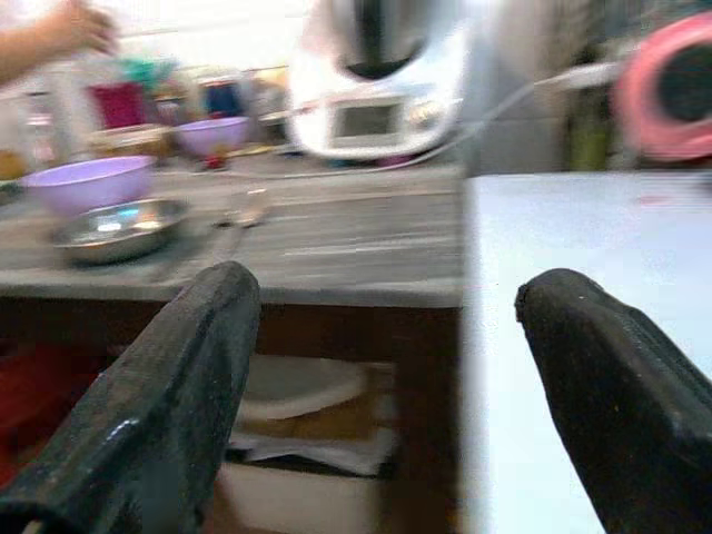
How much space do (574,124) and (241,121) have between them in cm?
62.1

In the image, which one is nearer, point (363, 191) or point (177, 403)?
point (177, 403)

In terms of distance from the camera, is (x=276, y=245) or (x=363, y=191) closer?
(x=276, y=245)

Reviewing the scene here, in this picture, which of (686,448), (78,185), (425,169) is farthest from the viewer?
(425,169)

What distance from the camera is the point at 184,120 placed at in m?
0.98

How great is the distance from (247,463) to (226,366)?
0.80 m

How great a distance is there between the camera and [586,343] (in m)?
0.07

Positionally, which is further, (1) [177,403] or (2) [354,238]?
(2) [354,238]

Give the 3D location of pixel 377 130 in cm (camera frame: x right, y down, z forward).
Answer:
(3.2, -19.5, 67.0)

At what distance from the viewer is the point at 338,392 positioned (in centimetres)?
75.1

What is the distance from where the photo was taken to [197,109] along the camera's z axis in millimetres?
969

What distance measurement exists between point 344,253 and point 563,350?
1.005 ft

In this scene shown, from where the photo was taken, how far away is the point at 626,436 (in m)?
0.07

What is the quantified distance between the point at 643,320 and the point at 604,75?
2.137 ft

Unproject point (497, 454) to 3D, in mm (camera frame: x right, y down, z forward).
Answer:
(57, 78, 181)

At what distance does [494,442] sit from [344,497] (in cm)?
68.7

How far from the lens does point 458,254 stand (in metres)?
0.36

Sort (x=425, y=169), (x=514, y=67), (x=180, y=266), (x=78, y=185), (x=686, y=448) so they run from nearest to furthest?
1. (x=686, y=448)
2. (x=180, y=266)
3. (x=78, y=185)
4. (x=425, y=169)
5. (x=514, y=67)

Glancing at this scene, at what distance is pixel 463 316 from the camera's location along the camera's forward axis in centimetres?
32.1

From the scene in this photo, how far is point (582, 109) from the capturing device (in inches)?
29.19

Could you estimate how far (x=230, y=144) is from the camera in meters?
0.87

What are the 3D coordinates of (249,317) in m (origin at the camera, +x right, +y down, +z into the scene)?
(-0.022, 0.012, 0.093)

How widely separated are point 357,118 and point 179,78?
50.1 centimetres
